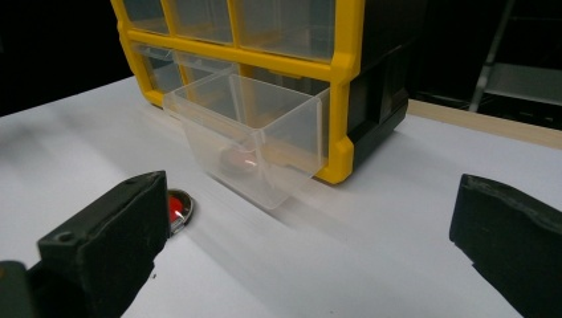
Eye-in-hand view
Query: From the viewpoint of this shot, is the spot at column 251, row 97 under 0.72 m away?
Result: yep
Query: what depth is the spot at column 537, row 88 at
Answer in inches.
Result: approx. 56.7 in
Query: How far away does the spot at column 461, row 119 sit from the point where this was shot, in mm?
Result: approx. 411 mm
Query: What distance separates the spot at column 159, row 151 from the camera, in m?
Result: approx. 0.372 m
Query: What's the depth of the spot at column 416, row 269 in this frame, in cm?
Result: approx. 20.9 cm
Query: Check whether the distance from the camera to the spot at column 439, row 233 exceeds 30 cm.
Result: nope
